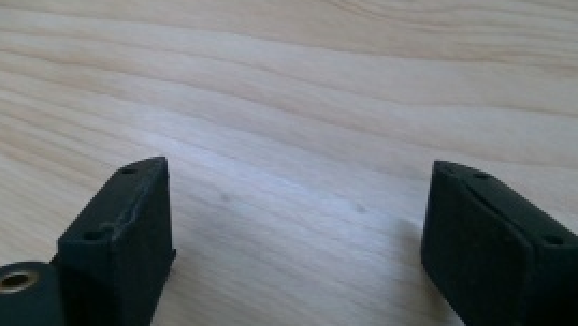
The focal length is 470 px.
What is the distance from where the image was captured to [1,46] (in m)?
0.140

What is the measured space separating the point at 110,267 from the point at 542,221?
6.2 centimetres

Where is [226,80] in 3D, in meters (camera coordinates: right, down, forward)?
(-0.018, -0.024, 0.134)

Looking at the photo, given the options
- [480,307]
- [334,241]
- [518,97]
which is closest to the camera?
[480,307]

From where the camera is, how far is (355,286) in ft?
0.348

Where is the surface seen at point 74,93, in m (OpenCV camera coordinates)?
(-0.062, -0.020, 0.131)

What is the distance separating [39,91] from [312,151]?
0.265 ft

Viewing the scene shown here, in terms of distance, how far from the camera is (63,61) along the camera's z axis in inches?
5.38

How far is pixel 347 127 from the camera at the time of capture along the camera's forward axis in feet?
0.414

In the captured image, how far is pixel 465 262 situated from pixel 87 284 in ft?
0.199

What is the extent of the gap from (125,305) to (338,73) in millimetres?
91

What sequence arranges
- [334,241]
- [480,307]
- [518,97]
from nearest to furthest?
1. [480,307]
2. [334,241]
3. [518,97]

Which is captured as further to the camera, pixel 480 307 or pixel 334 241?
pixel 334 241

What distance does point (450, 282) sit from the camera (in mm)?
85

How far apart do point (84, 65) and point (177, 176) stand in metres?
0.049

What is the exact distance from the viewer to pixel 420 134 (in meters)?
0.126

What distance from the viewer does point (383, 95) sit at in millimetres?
132

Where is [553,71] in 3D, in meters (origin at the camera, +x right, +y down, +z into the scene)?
(0.074, -0.026, 0.136)

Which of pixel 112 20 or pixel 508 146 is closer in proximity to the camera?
pixel 508 146

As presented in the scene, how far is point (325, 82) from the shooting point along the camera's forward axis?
0.438 ft

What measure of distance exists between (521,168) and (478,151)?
0.011 meters

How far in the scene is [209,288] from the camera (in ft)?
0.345

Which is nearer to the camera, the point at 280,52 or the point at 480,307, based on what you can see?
the point at 480,307
